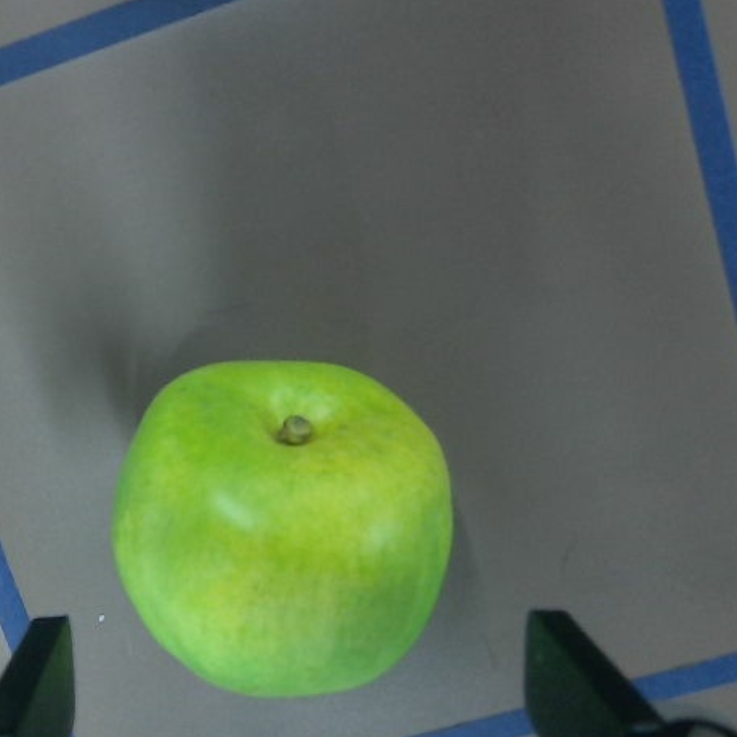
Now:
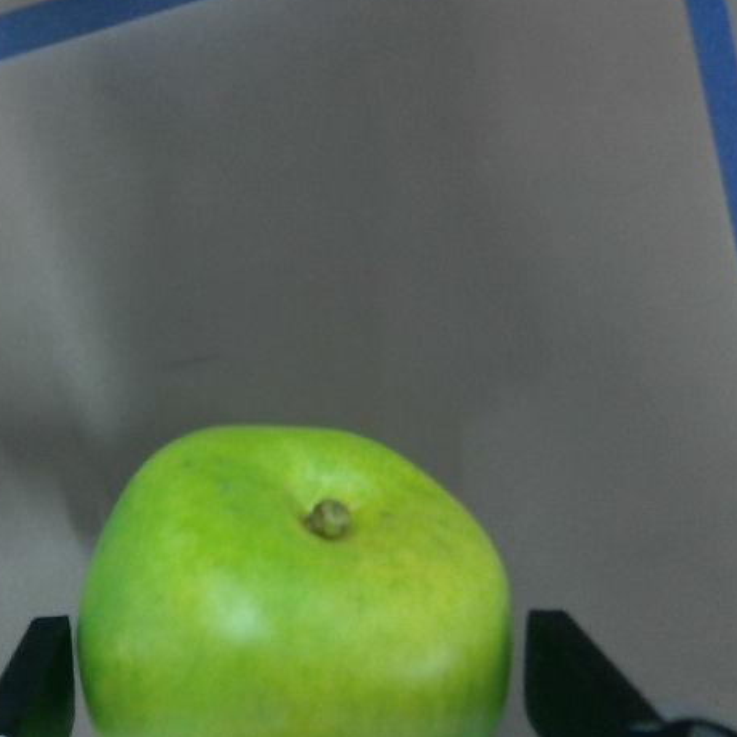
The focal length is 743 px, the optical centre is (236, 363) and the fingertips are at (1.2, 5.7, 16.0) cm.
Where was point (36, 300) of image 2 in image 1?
[101, 260]
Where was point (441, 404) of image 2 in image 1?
[441, 342]
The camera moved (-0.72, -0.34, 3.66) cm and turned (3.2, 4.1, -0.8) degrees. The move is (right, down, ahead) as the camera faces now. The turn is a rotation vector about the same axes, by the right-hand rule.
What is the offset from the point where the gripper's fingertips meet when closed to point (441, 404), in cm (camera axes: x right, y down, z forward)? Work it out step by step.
Same point in image 1: (441, 342)
Lens distortion: small
With the camera's turn undone = (441, 342) rotated by (-3.2, -4.1, 0.8) degrees = (385, 386)
Parallax in x = 385 - 441 = -56 px
Pixels from centre = 385 - 236 = 149 px
Depth = (focal length * move right - pixels from centre * move ahead) / parallax = (743 * (-0.72) - 149 * 3.66) / (-56) = (-534.96 - 545.34) / (-56) = -1080.3 / (-56) = 19.3 cm
Right of the camera = (x - centre x) * depth / focal length = (441 - 236) * 19.3 / 743 = 5.3 cm
Down from the camera = (y - centre y) * depth / focal length = (404 - 363) * 19.3 / 743 = 1.1 cm
Offset = (right, down, depth) - fingertips = (5.3, 1.1, 19.3) - (1.2, 5.7, 16.0) = (4.1, -4.6, 3.3) cm
Would closing now pinch that exact spot? no
